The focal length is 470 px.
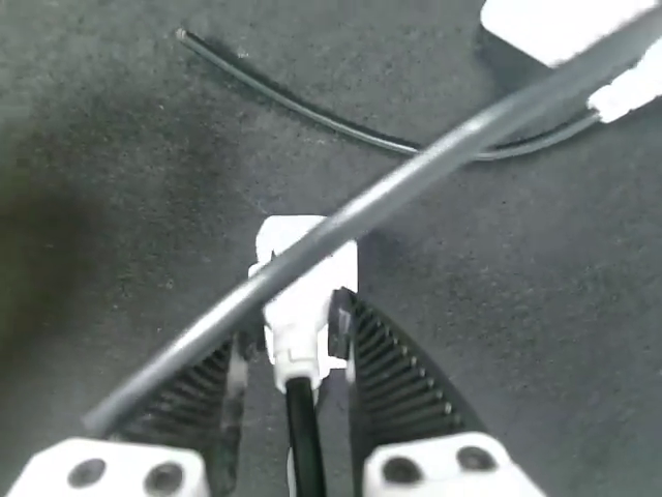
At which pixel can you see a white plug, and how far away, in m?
(298,335), 0.127 m

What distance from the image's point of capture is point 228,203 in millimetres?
154

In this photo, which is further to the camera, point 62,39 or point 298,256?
point 62,39

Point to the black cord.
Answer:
(302,436)

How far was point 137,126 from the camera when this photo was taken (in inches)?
5.70

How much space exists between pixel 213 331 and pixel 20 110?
116mm

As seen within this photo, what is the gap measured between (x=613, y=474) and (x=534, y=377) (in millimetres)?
64

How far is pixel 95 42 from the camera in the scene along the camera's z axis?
0.445ft

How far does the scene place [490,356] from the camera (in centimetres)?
17.7

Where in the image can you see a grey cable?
[414,169]

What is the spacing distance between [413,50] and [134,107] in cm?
8.5

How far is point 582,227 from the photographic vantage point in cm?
15.7

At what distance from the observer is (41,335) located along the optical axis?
0.175 meters

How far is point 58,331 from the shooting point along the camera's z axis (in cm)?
17.4

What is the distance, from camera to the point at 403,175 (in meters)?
0.067

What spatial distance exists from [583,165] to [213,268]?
0.417 ft

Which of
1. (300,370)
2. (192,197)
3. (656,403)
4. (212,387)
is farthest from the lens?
(656,403)

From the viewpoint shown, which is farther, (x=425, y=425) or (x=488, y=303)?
(x=488, y=303)

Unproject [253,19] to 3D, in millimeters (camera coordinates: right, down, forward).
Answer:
(-20, -63, 134)

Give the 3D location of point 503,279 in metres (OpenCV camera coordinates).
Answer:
(0.062, 0.013, 0.164)
